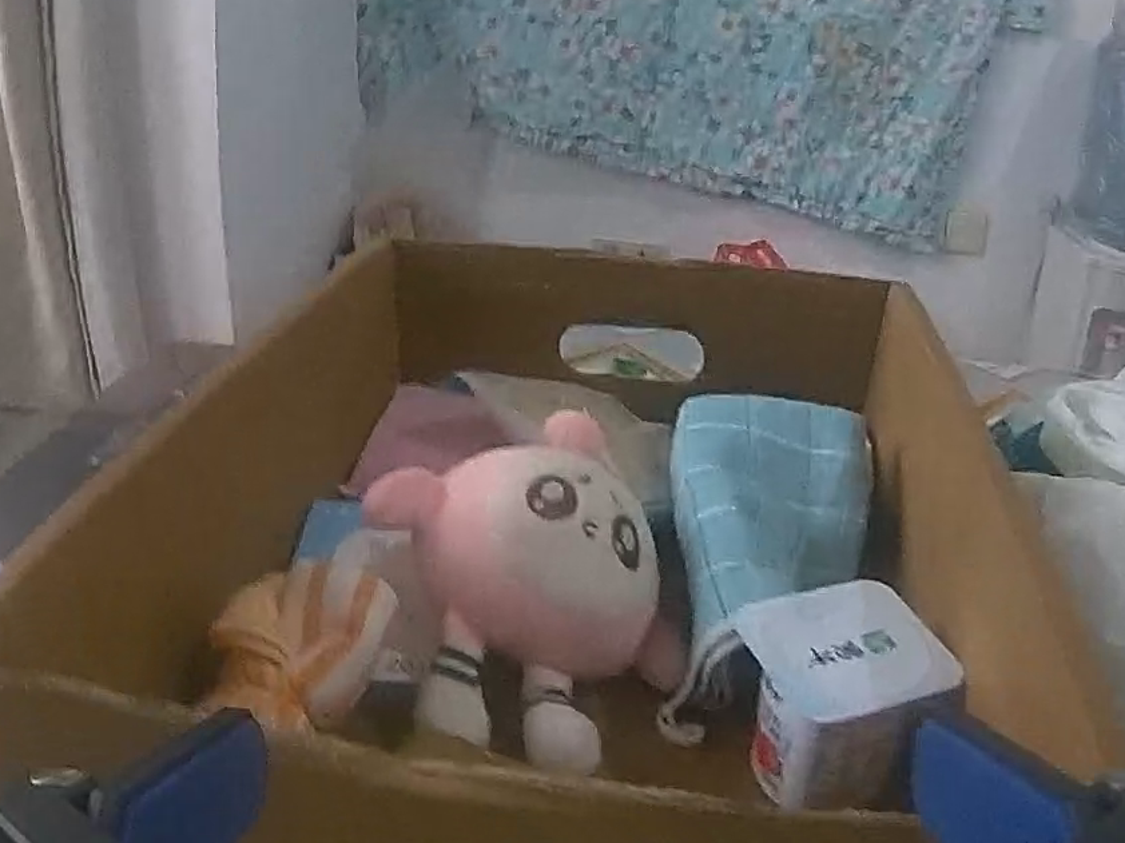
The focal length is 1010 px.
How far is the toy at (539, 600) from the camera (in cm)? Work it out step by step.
True size: about 8.2 cm
Edge pixels: (443, 626), (657, 570)
Size in the image = sqrt((657 - 443)^2 + (626 - 570)^2) = 221 px
Depth = focal length * true size / size in the image = 1010 * 8.2 / 221 = 37.5 cm
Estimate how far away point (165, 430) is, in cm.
32.0
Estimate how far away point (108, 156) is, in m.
1.388
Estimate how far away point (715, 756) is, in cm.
35.7
